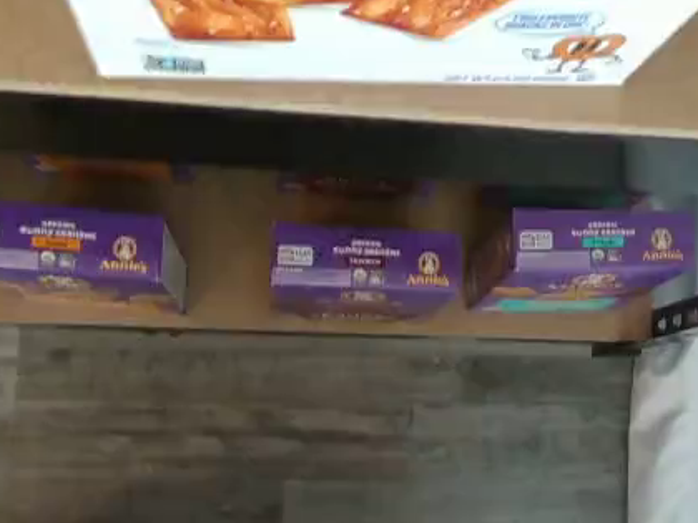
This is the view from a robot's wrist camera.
depth at the shelf board seen at [369, 100]: 28 cm
viewer distance to point [55, 256]: 72 cm
point [594, 442] vs point [497, 58] nearer: point [497, 58]
point [414, 75] camera distance: 27 cm
lens-to-point [569, 460] distance: 99 cm
point [368, 168] distance from lens: 33 cm
point [9, 510] camera depth: 95 cm
